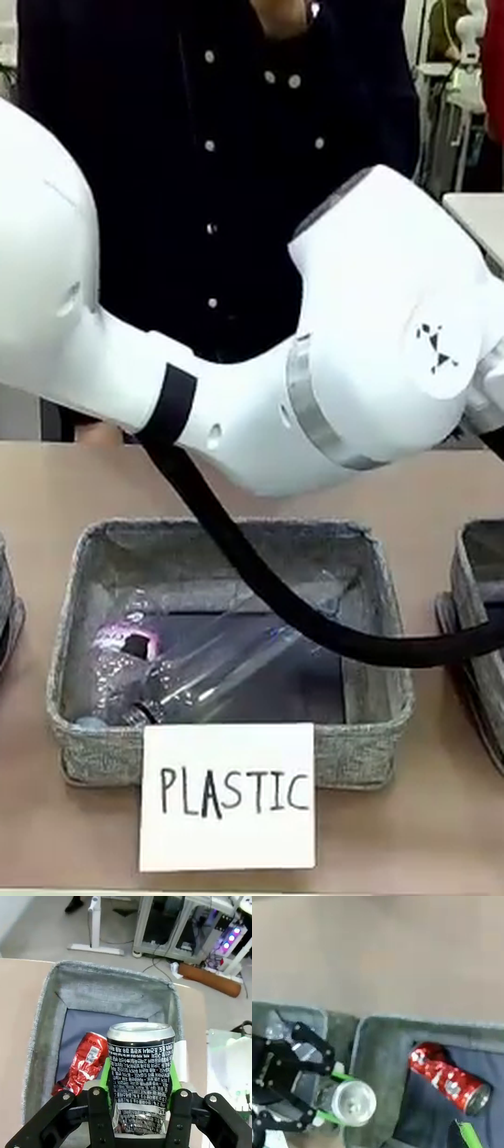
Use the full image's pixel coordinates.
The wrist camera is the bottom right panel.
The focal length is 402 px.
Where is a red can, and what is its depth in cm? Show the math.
Position in the image: (449, 1080)
Opposite edges: (438, 1091), (457, 1067)
Apparent span = sqrt((457 - 438)**2 + (1091 - 1067)**2) = 31 px
Real span ~ 4.4 cm
Distance = focal length * real span / apparent span = 402 * 4.4 / 31 = 57.1 cm
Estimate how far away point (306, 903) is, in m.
0.979
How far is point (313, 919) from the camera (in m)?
0.942
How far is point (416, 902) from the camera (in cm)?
71.5
